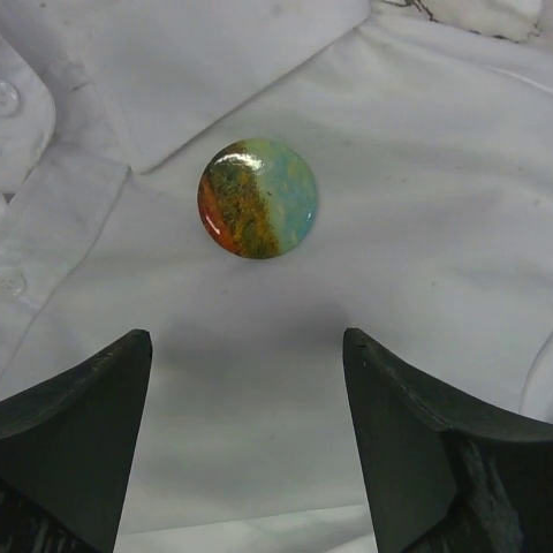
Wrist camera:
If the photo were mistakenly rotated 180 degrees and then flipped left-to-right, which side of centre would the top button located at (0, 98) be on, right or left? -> left
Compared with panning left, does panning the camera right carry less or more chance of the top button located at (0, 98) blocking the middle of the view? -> less
